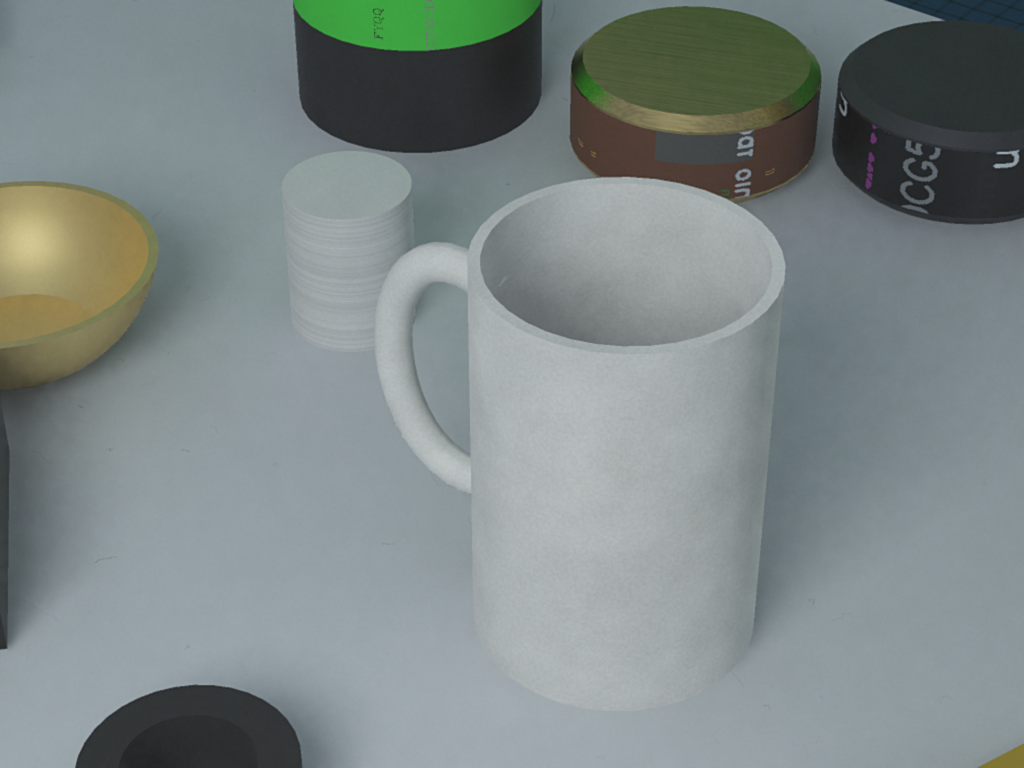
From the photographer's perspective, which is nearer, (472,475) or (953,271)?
(472,475)

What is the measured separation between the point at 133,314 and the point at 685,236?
7.29 inches

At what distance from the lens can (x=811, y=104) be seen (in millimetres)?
720

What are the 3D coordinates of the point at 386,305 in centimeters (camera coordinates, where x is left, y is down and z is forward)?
(3.2, -2.0, 54.8)

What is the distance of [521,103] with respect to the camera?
762 millimetres

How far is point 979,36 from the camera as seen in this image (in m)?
0.74

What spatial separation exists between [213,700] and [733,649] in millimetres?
131

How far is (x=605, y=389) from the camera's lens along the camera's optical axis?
1.565 feet

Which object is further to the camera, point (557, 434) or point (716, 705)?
point (716, 705)

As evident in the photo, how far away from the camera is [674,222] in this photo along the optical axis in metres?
0.53

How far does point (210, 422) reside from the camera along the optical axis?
63.0 centimetres

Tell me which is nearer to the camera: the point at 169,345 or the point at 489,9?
the point at 169,345

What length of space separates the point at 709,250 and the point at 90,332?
0.626ft

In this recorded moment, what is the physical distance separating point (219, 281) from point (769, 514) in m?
0.20

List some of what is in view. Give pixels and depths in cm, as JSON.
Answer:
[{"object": "mug", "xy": [605, 433], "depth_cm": 48.5}, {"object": "can", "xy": [695, 101], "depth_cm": 70.9}]

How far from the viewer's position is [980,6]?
7.546 feet

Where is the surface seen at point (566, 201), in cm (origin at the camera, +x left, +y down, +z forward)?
(-1.3, -4.4, 52.7)

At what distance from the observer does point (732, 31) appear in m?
0.75
